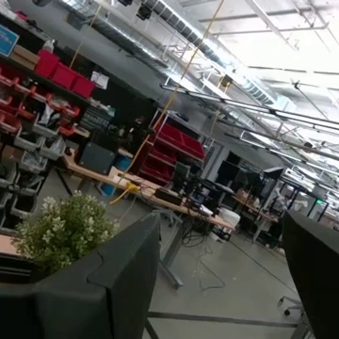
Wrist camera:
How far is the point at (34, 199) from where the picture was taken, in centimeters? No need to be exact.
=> 217 cm
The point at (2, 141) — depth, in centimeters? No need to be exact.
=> 203 cm
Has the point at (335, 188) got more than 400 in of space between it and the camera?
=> No
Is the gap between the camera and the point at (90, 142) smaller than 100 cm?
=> No
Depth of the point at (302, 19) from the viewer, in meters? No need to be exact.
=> 3.22 m
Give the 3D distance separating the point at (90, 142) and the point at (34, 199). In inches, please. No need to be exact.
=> 22 in
